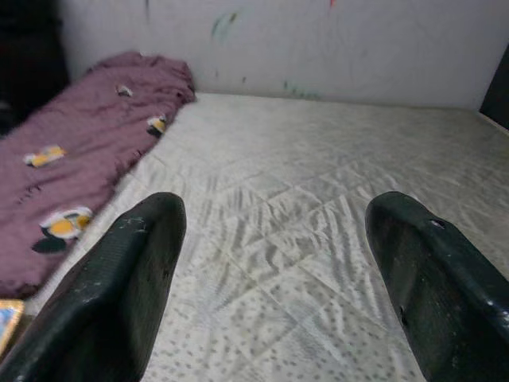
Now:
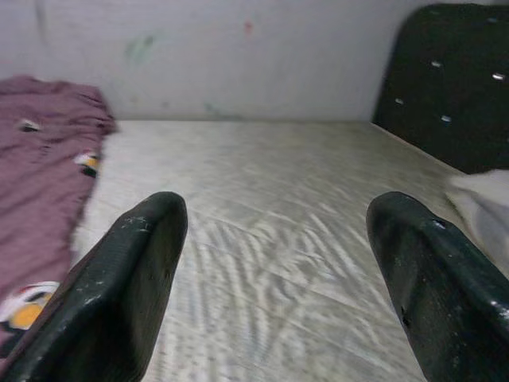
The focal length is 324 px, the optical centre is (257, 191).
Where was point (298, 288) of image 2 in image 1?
[287, 260]
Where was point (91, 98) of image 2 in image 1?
[178, 71]
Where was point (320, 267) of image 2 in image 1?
[321, 246]
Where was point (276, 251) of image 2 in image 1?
[284, 223]
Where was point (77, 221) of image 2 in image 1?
[129, 169]
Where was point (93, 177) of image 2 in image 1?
[156, 136]
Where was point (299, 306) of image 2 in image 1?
[277, 275]
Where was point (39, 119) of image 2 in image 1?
[134, 87]
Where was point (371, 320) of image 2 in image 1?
[346, 307]
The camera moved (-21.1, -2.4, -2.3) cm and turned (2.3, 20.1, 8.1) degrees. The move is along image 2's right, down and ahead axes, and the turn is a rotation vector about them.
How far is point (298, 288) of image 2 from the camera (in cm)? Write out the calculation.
Same point in image 1: (287, 260)
Lens distortion: small
Corrected for the turn = (287, 260) rotated by (-2.3, -20.1, -8.1) degrees = (182, 279)
Shift in x = 182 - 298 = -116 px
Pixels from centre = 182 - 257 = -75 px
Depth = (focal length × move right - pixels from centre × move ahead) / shift = (324 × (-21.1) - (-75) × (-2.3)) / (-116) = (-6836.4 - 172.5) / (-116) = -7008.9 / (-116) = 60.4 cm
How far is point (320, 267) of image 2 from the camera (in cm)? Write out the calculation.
Same point in image 1: (321, 246)
Lens distortion: small
Corrected for the turn = (321, 246) rotated by (-2.3, -20.1, -8.1) degrees = (215, 257)
Shift in x = 215 - 320 = -105 px
Pixels from centre = 215 - 257 = -42 px
Depth = (focal length × move right - pixels from centre × move ahead) / shift = (324 × (-21.1) - (-42) × (-2.3)) / (-105) = (-6836.4 - 96.6) / (-105) = -6933 / (-105) = 66.0 cm
